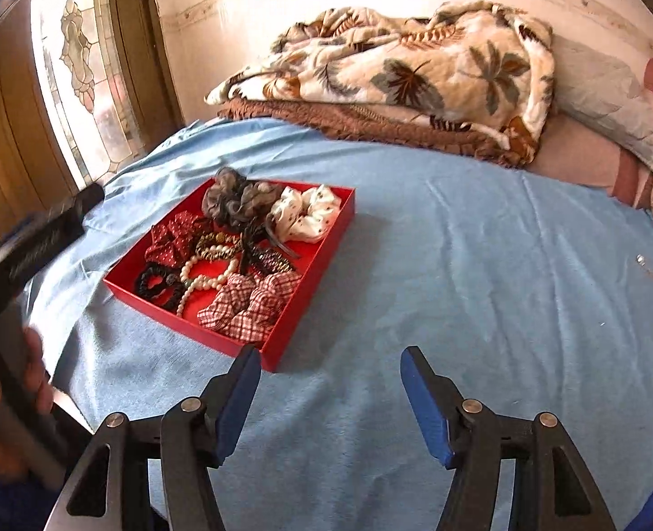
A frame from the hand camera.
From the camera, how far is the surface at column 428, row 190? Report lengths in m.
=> 0.389
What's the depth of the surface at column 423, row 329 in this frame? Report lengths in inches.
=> 8.9
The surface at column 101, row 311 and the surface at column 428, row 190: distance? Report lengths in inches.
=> 18.9
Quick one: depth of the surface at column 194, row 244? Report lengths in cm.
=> 30.7
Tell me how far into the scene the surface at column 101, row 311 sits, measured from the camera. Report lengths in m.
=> 0.252
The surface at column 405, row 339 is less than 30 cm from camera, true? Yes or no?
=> yes
